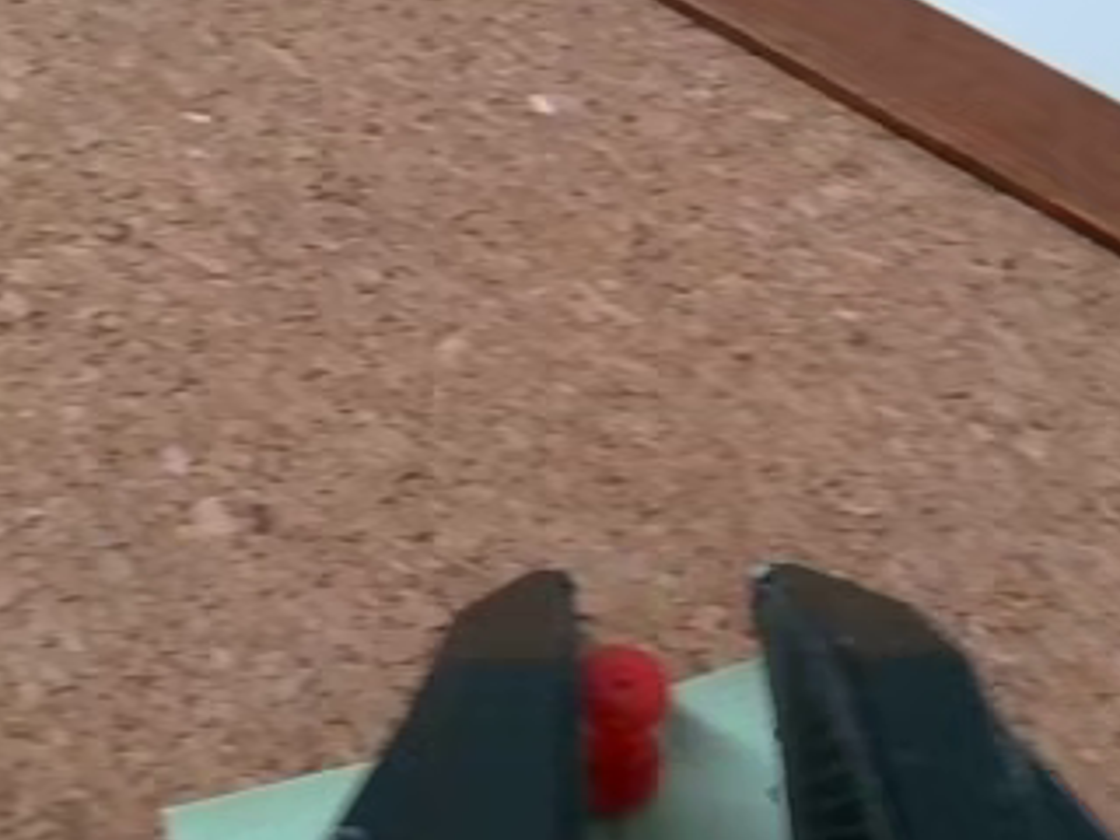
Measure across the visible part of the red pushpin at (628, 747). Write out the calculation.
Physical size: about 1.3 cm
Edge pixels: (628, 645), (628, 813)
Size in the image = 813 - 645 = 168 px
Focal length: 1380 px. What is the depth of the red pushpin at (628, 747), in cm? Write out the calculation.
Distance from the camera = focal length * physical size / size in the image = 1380 * 1.3 / 168 = 10.7 cm
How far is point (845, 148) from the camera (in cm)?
14.2
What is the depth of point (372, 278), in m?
0.129
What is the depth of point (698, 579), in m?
0.114
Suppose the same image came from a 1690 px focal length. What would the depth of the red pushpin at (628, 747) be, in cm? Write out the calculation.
Distance from the camera = focal length * physical size / size in the image = 1690 * 1.3 / 168 = 13.1 cm
